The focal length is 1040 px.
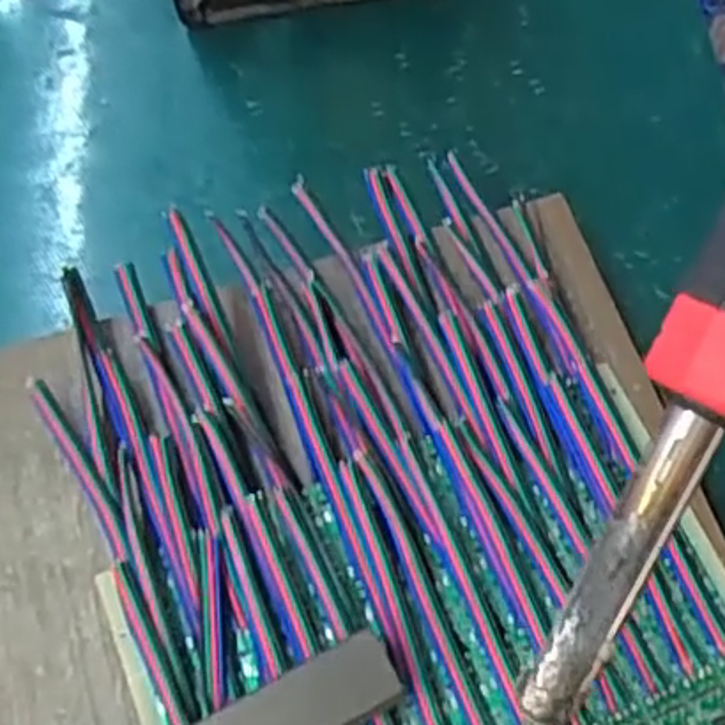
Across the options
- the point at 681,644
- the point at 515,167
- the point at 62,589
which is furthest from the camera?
the point at 515,167

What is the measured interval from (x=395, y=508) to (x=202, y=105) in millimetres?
214

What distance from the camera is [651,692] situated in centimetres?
28.0

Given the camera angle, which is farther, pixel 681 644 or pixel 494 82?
pixel 494 82

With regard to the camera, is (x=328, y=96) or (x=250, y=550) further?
(x=328, y=96)

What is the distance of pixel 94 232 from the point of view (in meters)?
0.412

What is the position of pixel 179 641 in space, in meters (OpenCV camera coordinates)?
(-0.050, 0.078, 0.302)

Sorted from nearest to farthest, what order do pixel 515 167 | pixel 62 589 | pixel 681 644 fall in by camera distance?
pixel 681 644 < pixel 62 589 < pixel 515 167

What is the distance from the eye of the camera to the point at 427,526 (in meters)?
0.308

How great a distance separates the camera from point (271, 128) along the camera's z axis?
432mm

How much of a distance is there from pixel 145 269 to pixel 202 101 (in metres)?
0.085

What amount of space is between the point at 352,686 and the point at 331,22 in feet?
0.987

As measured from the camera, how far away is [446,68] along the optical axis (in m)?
0.442

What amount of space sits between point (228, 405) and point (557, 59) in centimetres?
22.1

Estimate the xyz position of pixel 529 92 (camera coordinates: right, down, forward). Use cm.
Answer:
(7.0, -11.3, 43.4)

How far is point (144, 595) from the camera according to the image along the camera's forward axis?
12.05 inches

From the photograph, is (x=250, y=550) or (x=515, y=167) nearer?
(x=250, y=550)

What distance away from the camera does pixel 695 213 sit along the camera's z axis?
0.393 meters

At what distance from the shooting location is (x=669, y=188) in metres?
0.400

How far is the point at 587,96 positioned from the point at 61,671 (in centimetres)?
29.2

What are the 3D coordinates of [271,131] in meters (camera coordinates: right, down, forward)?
(-0.035, -0.092, 0.431)

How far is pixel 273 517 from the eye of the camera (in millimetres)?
309
